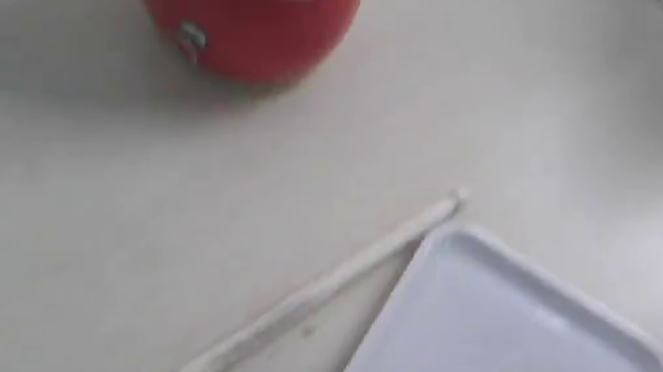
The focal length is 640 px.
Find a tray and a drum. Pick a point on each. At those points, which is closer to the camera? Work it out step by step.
Tray: pixel (471, 315), depth ≈ 40.9 cm
Drum: pixel (248, 24), depth ≈ 35.8 cm
Depths: 35.8 < 40.9
Closer: drum
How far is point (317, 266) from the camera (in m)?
0.388
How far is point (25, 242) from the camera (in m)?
0.337
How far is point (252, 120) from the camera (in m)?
0.414
